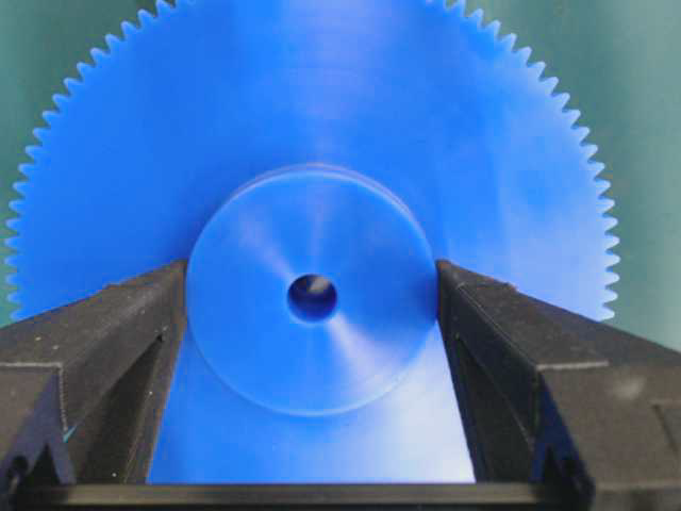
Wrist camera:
What's the distance to pixel <165, 302> from the camera position? I need it in cm. Just the number. Answer: 14.1
What's the distance to pixel <569, 391> from the camera position? I need it in cm. Just the number. Answer: 9.1
What's the distance to pixel <380, 237> from the camera position? I need it in cm. Just the number. Answer: 15.7
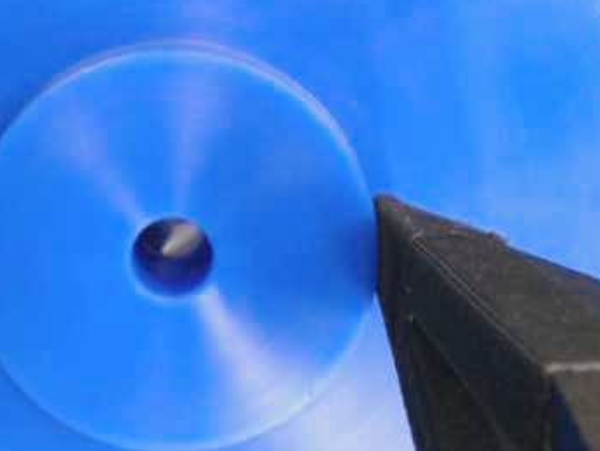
What's the distance to pixel <595, 448> from the camera position? I need it in cm. Just the number. Answer: 9.2
What's the distance to pixel <422, 392> from the camera position? I need it in cm. Just the number. Answer: 14.2
What's the distance to pixel <399, 202> from the camera position? I need it in cm. Just the number. Answer: 15.6
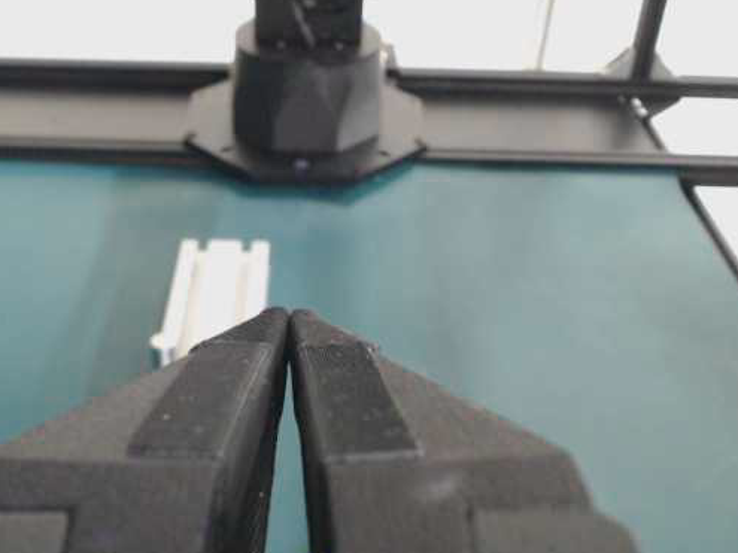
What's the distance to pixel <134, 331> from the camera position? I need it in cm. Just the number. Answer: 61.3
What's the distance to pixel <355, 133> from the camera position? I need it in cm. Just the number. Answer: 81.8
What's the distance to pixel <515, 96> from the camera position? I need it in cm. Just the number. Answer: 101.6
